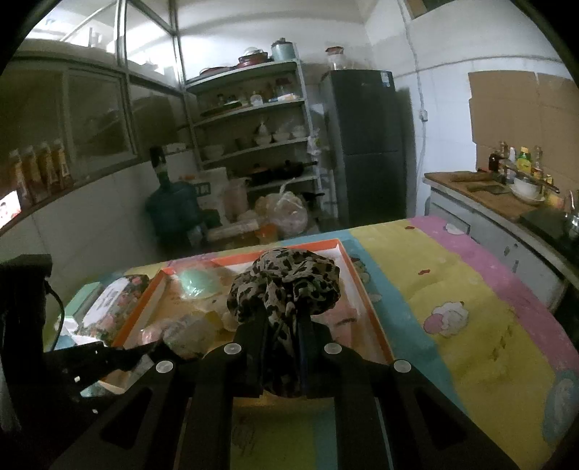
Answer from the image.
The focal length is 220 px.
Operator: Does the spot at <228, 188> lie farther from the camera than the spot at <325, 166>? Return JSON.
Robot: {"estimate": false}
Operator: how about the spot at <439, 198>, is it farther than 20 inches from the camera
Return JSON.
Robot: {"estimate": true}
Operator: Checking: how far is the spot at <161, 252> from my camera right now in inches? Return JSON.
Robot: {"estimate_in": 39.8}
Operator: Range to the spot at <269, 301> in inches? Return JSON.
Robot: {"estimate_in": 4.2}
Operator: Which is farther out, the spot at <292, 167> or the spot at <425, 230>? Return JSON.
Robot: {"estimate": "spot at <292, 167>"}
Operator: how far away is the spot at <269, 301> from the spot at <161, 252>
Report lengths in inches. Return JSON.
Robot: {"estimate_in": 43.2}
